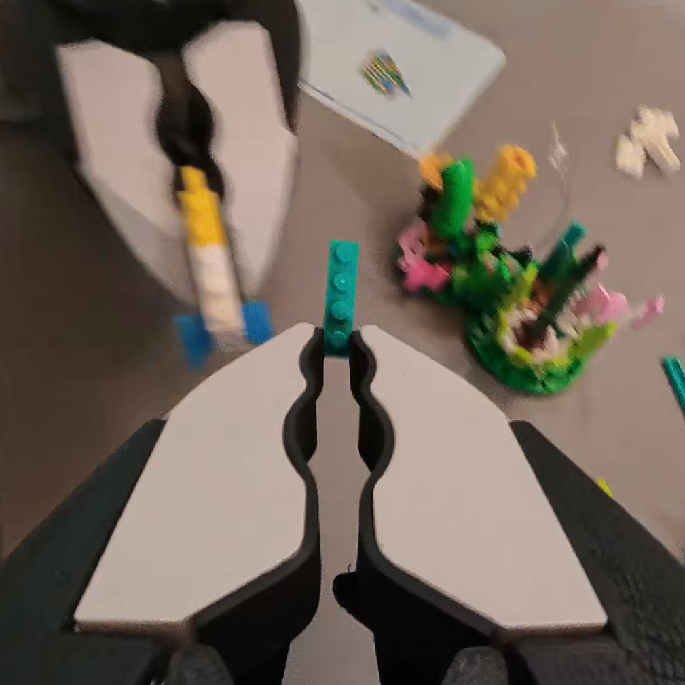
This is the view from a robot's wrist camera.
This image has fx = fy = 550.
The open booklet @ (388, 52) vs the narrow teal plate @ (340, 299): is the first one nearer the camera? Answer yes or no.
No
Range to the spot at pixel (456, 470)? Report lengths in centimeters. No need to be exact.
Around 8 cm.
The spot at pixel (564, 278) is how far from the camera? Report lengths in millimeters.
The spot at pixel (564, 278) sits about 268 mm away.
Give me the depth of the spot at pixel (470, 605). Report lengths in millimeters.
Somewhere near 64 mm.
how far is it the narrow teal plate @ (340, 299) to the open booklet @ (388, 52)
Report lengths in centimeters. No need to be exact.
Roughly 28 cm.
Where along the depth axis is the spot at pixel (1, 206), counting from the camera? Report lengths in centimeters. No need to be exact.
Its depth is about 26 cm.
